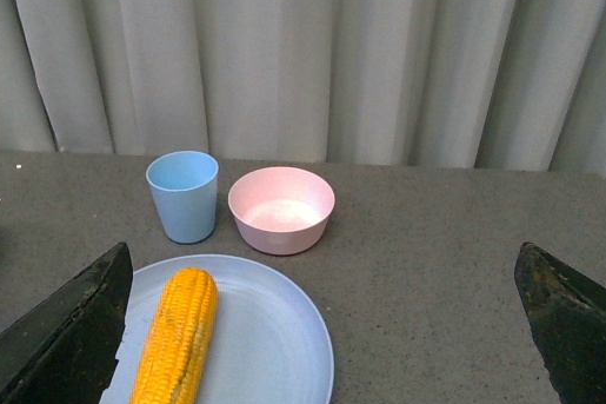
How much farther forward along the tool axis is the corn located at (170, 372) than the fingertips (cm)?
14 centimetres forward.
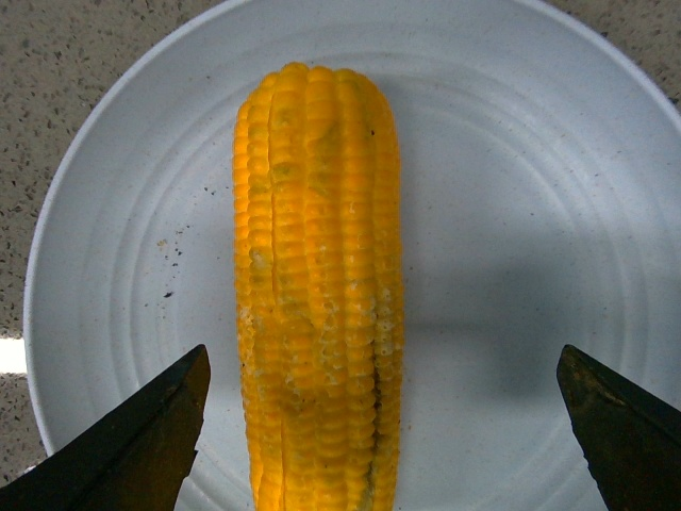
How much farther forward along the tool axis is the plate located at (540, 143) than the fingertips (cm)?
7 centimetres forward.
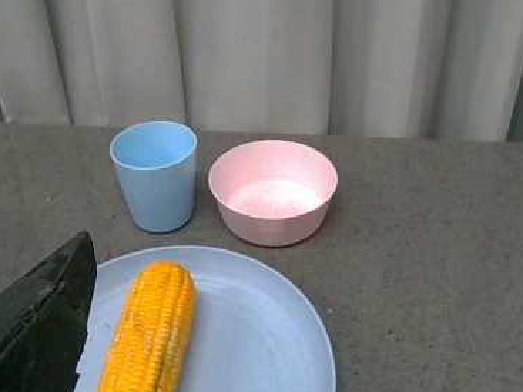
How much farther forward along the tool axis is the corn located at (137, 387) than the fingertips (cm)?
14 centimetres forward.
